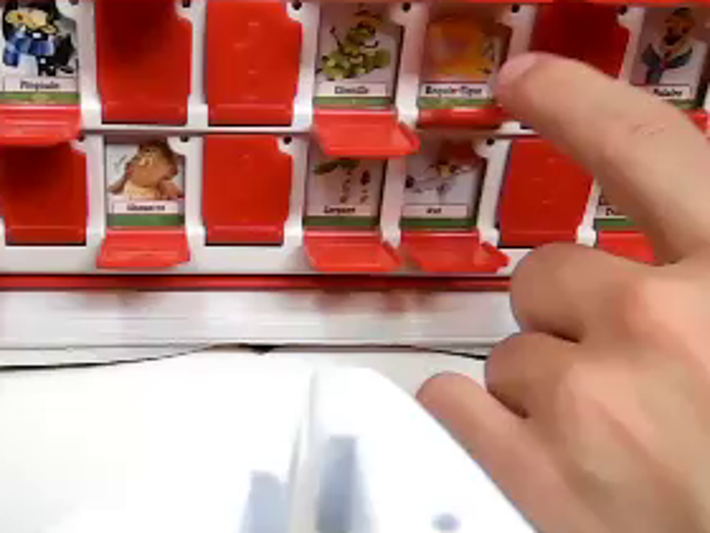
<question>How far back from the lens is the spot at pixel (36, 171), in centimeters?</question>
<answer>That's 25.9 cm.</answer>
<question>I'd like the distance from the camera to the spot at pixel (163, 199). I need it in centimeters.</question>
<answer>It's roughly 27.9 cm from the lens.</answer>
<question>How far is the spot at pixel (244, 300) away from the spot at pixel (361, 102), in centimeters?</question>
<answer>Approximately 7.4 cm.</answer>
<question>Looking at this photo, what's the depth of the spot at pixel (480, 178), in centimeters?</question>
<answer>The depth is 29.5 cm.</answer>
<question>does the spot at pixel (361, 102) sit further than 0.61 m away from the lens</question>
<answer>no</answer>
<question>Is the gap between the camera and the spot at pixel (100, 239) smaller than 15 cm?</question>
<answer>no</answer>
